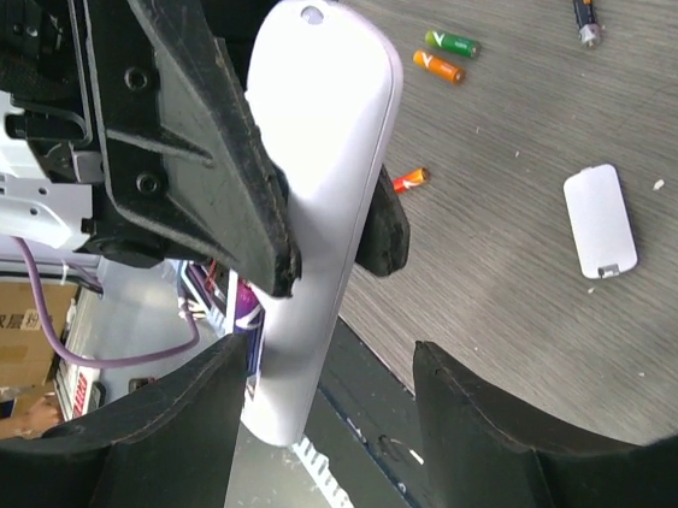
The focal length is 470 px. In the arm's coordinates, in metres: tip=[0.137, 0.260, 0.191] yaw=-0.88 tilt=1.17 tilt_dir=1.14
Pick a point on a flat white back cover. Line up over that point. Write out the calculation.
Flat white back cover: pixel (600, 220)
Spot straight below the gripper: (328, 345)
Gap right in the picture ≈ 0.032 m
Gap up in the picture ≈ 0.066 m
Picture right, in the arm's axes = (cos(yaw), sin(yaw)) = (cos(-0.88), sin(-0.88)) = (0.637, -0.771)
Picture up, in the arm's axes = (-sin(yaw), cos(yaw)) = (0.771, 0.637)
Move = gap right * picture right + gap up * picture up = 0.032 * (0.637, -0.771) + 0.066 * (0.771, 0.637) = (0.071, 0.017) m
Goal = tip + move = (0.137, 0.260) + (0.071, 0.017) = (0.208, 0.277) m
Distance to move = sqrt(0.071^2 + 0.017^2) = 0.073 m
Lined up to begin with (within 0.02 m)? 0.073 >= 0.02, so no
